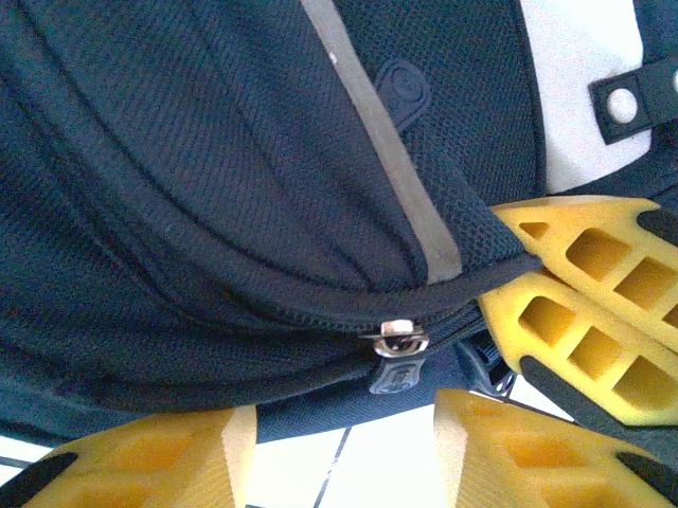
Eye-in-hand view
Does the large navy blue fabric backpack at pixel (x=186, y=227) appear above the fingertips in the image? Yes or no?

Yes.

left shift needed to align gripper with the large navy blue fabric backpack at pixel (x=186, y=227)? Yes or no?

Yes.

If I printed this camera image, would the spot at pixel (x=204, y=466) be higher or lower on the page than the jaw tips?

Lower.

